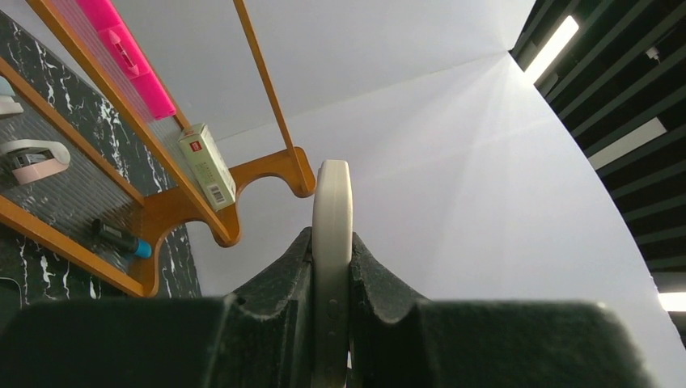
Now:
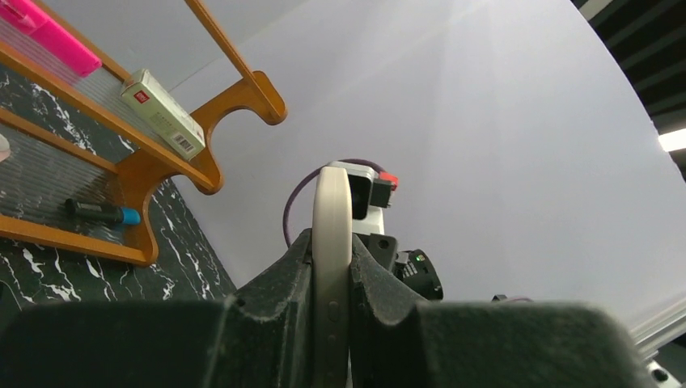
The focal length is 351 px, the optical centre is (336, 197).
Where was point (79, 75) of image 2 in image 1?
[154, 117]
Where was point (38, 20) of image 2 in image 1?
[142, 70]
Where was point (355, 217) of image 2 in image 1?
hidden
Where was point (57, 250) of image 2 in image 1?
[69, 264]
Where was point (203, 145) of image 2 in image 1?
[233, 200]
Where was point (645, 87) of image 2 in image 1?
[646, 243]
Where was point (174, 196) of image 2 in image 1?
[182, 240]
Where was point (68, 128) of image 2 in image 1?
[114, 155]
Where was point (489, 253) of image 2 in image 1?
hidden
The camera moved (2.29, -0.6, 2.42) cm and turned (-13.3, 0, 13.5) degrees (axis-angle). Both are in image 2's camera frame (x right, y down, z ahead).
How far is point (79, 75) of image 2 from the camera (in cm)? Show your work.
Match in image 1: (154, 117)
Lens distortion: small
With the camera's turn undone = (154, 117) rotated by (13.3, 0, -13.5) degrees = (117, 76)
Parallax in x = 117 − 79 = 38 px
Pixels from centre = 117 − 336 = -219 px
Depth = (focal length × move right − pixels from centre × move ahead) ÷ parallax = (351 × 2.29 − (-219) × 2.42) ÷ 38 = (803.79 − (-529.98)) ÷ 38 = 1333.77 ÷ 38 = 35.1 cm
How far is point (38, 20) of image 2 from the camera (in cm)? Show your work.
Match in image 1: (142, 70)
Lens distortion: small
With the camera's turn undone = (142, 70) rotated by (13.3, 0, -13.5) degrees = (85, 26)
Parallax in x = 85 − 38 = 47 px
Pixels from centre = 85 − 336 = -251 px
Depth = (focal length × move right − pixels from centre × move ahead) ÷ parallax = (351 × 2.29 − (-251) × 2.42) ÷ 47 = (803.79 − (-607.42)) ÷ 47 = 1411.21 ÷ 47 = 30.0 cm
